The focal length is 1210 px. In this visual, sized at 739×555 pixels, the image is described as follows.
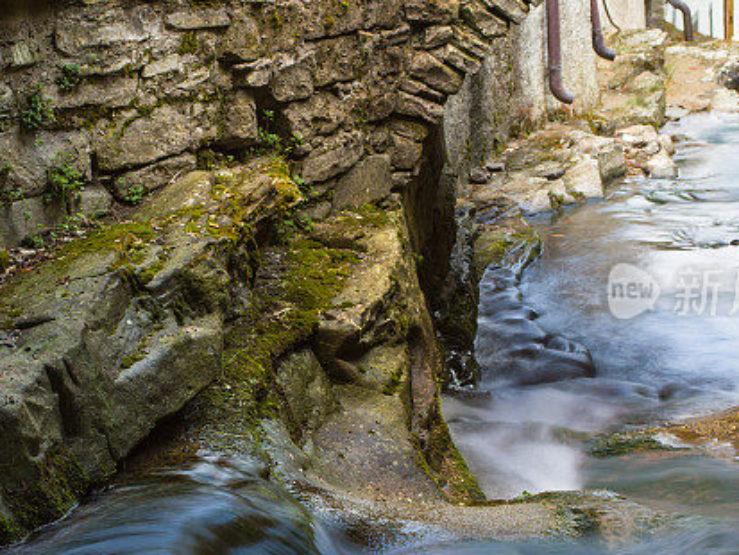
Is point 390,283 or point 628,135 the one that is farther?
point 628,135

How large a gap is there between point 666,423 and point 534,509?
2877 millimetres

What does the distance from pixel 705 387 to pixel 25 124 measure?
4857mm

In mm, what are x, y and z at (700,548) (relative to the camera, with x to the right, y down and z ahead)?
(1083, 891, 4040)

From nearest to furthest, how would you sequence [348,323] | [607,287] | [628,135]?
[348,323]
[607,287]
[628,135]

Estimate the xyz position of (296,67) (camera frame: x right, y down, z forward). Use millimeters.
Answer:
(-375, -1071, 6157)

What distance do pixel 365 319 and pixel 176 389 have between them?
4.68 feet

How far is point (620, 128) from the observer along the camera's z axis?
15.2 m

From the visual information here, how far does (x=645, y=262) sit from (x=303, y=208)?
15.8 ft

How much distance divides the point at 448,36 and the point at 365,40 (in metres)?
0.52

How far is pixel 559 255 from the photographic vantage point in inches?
420

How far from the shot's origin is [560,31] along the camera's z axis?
14.6 m

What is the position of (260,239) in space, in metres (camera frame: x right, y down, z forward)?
(-0.52, -0.18, 5.74)

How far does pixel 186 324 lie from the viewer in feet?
15.0

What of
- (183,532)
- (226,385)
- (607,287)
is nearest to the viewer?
(183,532)

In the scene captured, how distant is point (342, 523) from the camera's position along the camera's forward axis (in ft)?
13.4

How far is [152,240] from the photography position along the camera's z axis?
191 inches

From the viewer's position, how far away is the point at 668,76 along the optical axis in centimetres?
1858

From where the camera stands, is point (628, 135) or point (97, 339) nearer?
point (97, 339)

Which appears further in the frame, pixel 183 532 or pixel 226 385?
pixel 226 385

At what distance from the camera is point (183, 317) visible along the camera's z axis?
4.60 meters

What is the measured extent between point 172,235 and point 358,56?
7.24ft

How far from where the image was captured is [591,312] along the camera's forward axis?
368 inches
